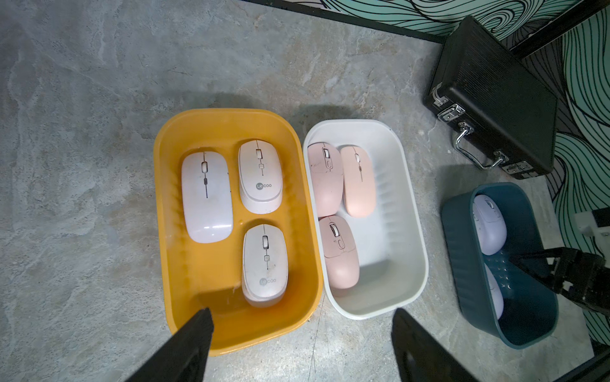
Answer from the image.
- To centre the glossy white mouse seen at (206,188) by trimming the frame, which side should I trim, left or right?
- right
- Where would you grab the yellow plastic tub seen at (200,268), its left or right side, to pull it out toward the nearest side edge of the image?
- left
- If the glossy white mouse seen at (206,188) were pushed to the right in the image, would it end up nearer the photo's centre?
- yes
